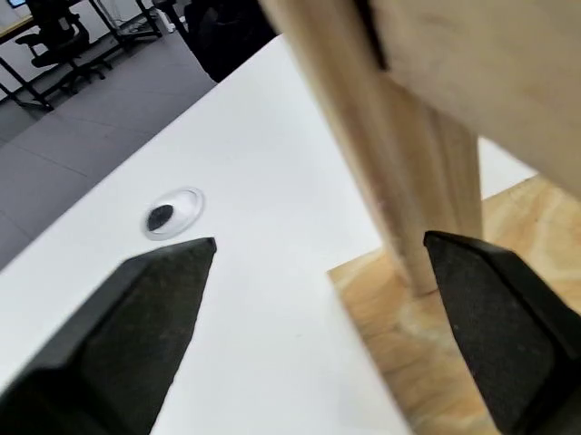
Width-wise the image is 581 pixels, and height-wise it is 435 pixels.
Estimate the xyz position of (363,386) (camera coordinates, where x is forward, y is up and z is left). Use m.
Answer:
(0.151, -0.085, -0.034)

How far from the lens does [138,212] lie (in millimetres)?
308

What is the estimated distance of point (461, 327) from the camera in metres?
0.079

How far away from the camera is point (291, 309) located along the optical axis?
19.1 cm

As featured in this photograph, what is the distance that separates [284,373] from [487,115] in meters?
0.165

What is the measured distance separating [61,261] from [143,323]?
0.319m

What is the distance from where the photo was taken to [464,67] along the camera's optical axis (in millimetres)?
57

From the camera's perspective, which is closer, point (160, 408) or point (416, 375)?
point (160, 408)

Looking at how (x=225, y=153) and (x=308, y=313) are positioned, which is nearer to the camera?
(x=308, y=313)

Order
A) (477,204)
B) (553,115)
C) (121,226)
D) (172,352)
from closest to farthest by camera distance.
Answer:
(553,115) → (172,352) → (477,204) → (121,226)

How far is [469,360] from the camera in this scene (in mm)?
75

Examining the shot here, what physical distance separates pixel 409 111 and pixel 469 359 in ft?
0.237

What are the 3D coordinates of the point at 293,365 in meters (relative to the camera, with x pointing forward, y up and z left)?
(0.170, -0.083, 0.005)

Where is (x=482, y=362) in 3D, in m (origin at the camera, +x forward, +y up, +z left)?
(0.069, -0.033, -0.045)

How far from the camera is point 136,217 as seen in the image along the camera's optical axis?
305 mm

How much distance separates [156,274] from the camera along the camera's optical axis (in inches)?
2.61

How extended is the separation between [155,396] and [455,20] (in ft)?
0.334

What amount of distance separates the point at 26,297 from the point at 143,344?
0.322m

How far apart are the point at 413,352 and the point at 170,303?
13.4cm

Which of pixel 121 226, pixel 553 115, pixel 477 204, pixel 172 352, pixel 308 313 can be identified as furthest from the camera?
pixel 121 226

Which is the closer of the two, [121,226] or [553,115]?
[553,115]

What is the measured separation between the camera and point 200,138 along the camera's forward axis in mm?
369

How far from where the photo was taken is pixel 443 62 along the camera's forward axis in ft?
0.198
